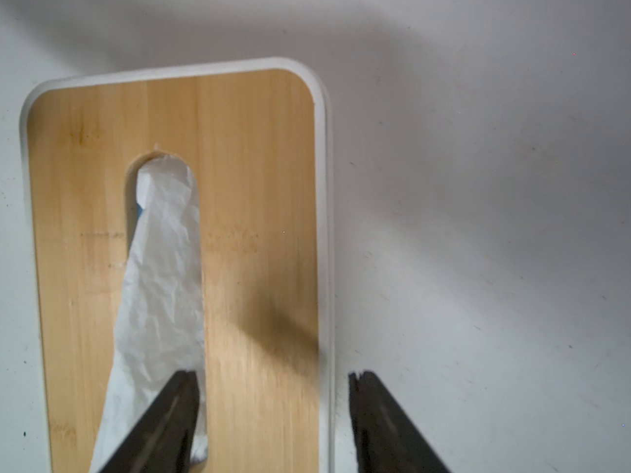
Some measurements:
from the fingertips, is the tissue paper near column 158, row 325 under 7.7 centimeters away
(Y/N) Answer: Y
